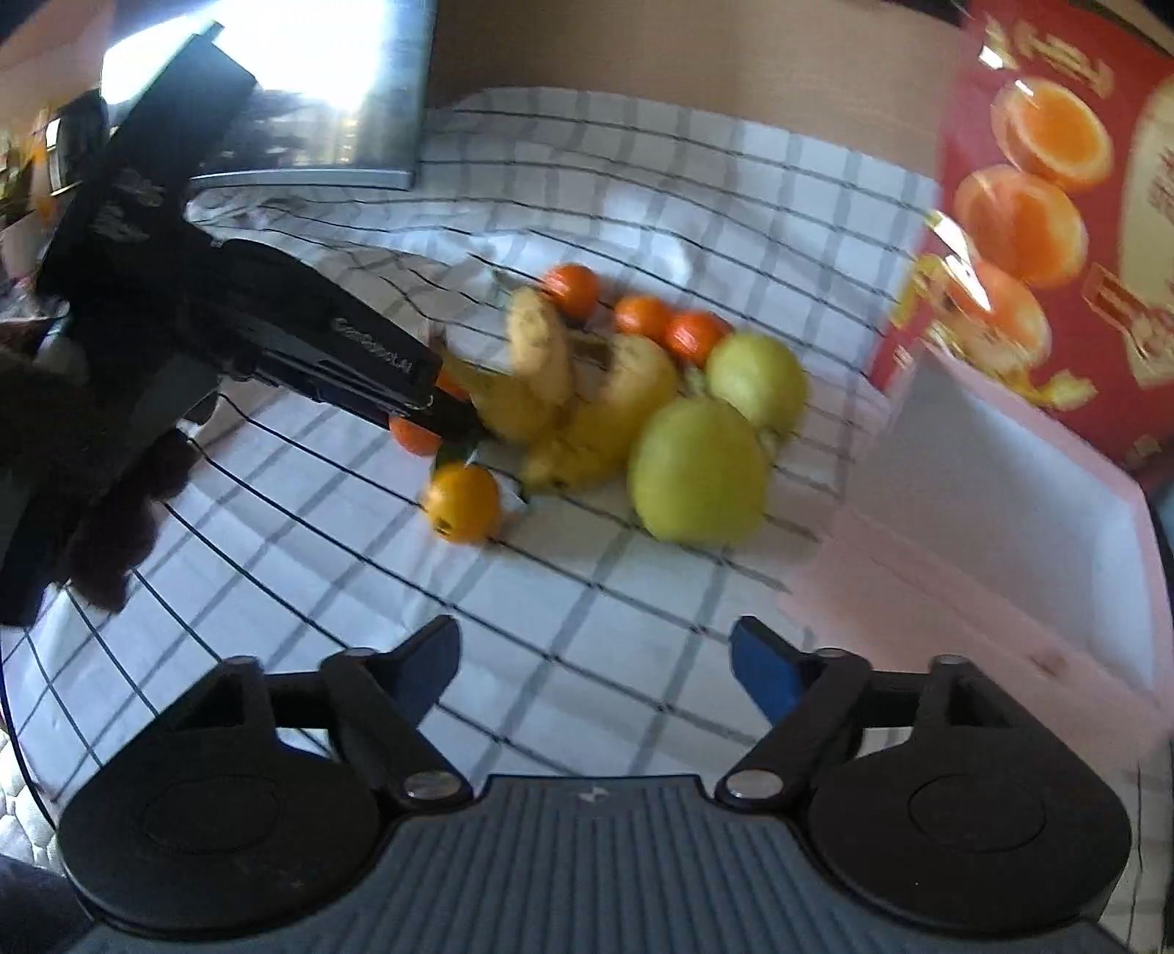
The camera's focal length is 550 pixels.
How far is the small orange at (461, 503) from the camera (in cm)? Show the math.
Physical size ≈ 3.4 cm
Edge pixels: (461, 463), (461, 542)
Size in pixels = 542 - 463 = 79 px
Distance = focal length · physical size / size in pixels = 550 · 3.4 / 79 = 23.7 cm
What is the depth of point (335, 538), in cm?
23.4
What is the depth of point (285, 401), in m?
0.30
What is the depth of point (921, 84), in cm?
26.5
